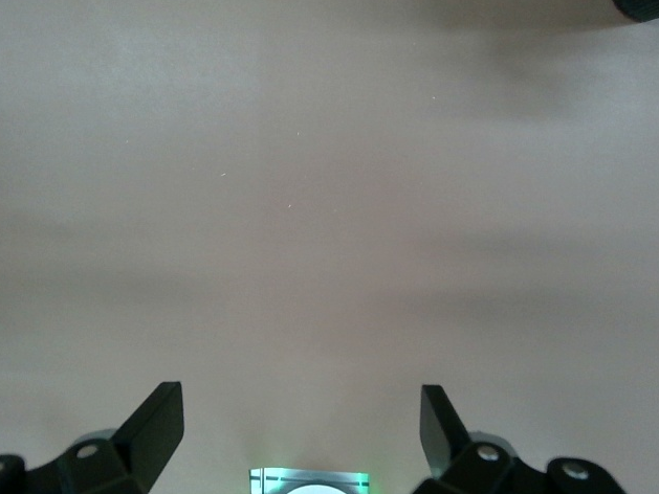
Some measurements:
Compare the depth of the spot at (552,475) and the spot at (63,50); which is closer to the camera? Answer: the spot at (552,475)
Say the depth of the spot at (290,457). In mm, please. Answer: 642 millimetres
Using depth, how far is the spot at (505,186) from the spot at (327,292), in mm? Answer: 274 millimetres
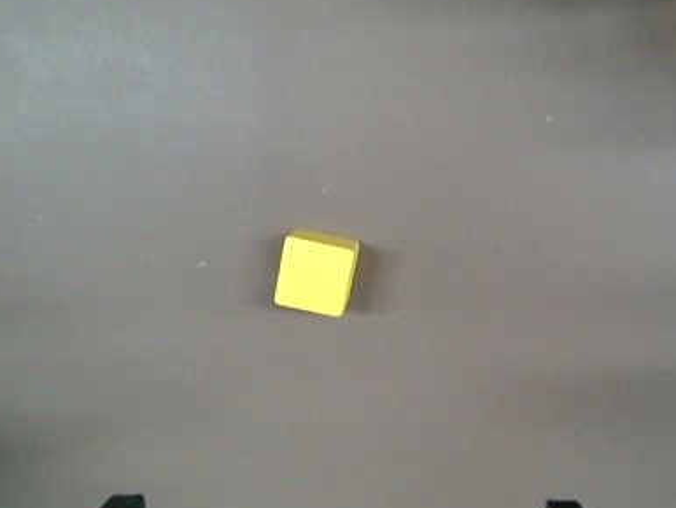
Compare the depth of the spot at (56,463) and the spot at (535,153); which is closer to the camera? Answer: the spot at (535,153)
Say the depth of the spot at (512,458). In mm, please. Answer: 526 millimetres
Using depth, how far is the spot at (56,463) from the spot at (535,153), in mm? Answer: 458 millimetres
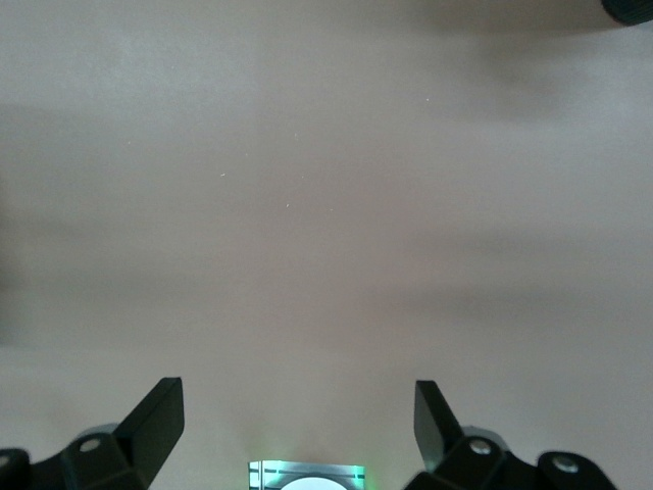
Compare the depth of the spot at (319,35) and the spot at (378,303); which is closer to the camera? Answer: the spot at (319,35)
Say the depth of the spot at (614,446). In mm, please. Answer: 621 millimetres
Using depth, how far is the spot at (146,158) from the spot at (613,45), in mm? Answer: 604 millimetres
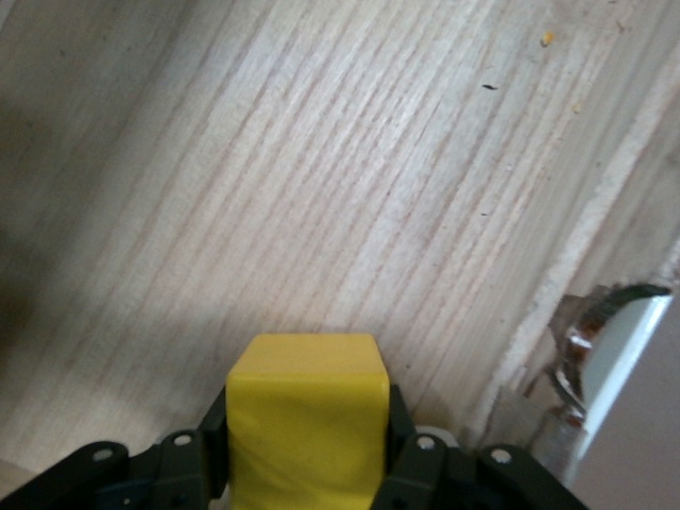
Compare the depth of the spot at (81,282) and the spot at (323,367); which is closer to the camera? Answer: the spot at (323,367)
Say the depth of the spot at (575,149). In mm, please. Answer: 165 millimetres
Using depth, how far is the spot at (81,282) from the spot at (613,134), in mm? Answer: 215 millimetres
